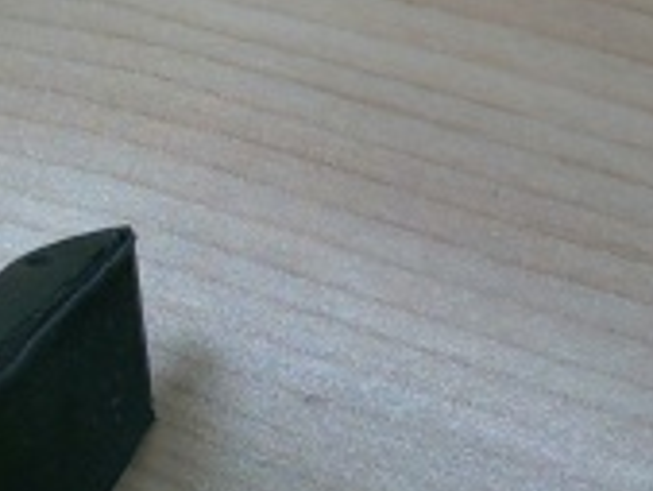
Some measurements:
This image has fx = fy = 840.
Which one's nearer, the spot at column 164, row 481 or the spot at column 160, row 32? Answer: the spot at column 164, row 481
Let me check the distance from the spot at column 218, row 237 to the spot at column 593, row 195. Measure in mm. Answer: 50mm
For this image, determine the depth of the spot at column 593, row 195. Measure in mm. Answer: 108mm
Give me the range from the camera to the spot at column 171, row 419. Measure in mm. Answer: 104mm
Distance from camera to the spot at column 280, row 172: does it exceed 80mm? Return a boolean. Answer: true
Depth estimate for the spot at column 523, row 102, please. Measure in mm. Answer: 115mm
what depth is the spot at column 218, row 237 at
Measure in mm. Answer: 113mm
